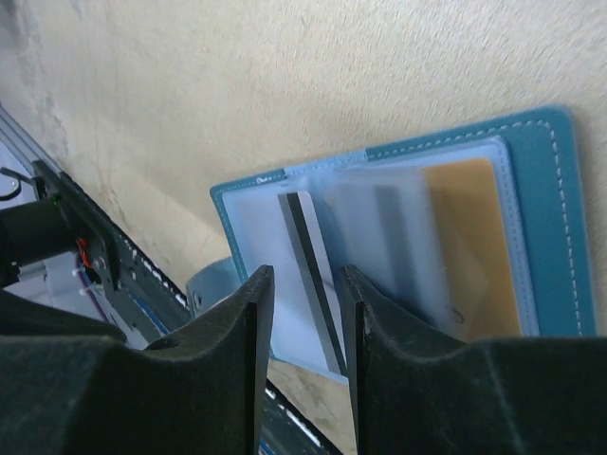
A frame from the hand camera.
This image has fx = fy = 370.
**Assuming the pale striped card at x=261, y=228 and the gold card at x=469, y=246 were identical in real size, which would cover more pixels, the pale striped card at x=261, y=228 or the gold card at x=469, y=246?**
the gold card

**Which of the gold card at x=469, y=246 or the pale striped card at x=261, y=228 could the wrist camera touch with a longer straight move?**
the pale striped card

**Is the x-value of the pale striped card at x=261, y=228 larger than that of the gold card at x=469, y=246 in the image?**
no

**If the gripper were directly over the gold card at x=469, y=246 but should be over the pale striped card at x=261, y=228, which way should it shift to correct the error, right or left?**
left

